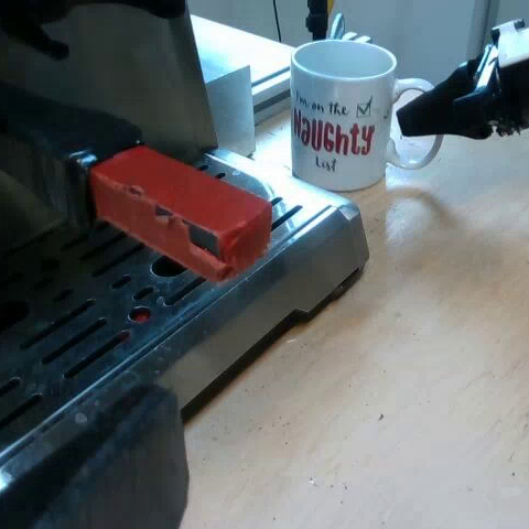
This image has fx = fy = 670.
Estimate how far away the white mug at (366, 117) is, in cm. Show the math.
True size ~ 11.5 cm
Edges: (366, 43), (366, 186)
Size in pixels = 186 - 43 = 143 px
Depth = focal length * true size / size in pixels = 670 * 11.5 / 143 = 53.9 cm
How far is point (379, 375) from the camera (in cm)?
38.8
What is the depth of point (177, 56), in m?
0.42
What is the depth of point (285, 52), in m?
0.77
